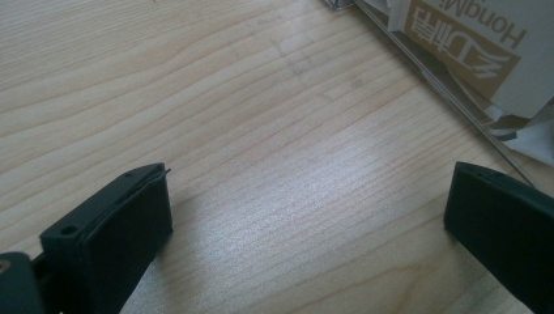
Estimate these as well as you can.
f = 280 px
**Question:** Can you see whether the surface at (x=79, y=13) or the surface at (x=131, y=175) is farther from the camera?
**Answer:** surface at (x=79, y=13)

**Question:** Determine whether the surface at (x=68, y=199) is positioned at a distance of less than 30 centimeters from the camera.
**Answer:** Yes.

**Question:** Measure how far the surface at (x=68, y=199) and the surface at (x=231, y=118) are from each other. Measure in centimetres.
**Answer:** 9.0

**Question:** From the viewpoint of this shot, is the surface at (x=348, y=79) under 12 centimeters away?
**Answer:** No.

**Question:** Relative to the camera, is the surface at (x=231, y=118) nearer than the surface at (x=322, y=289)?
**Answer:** No.

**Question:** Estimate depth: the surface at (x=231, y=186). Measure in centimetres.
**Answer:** 13.9

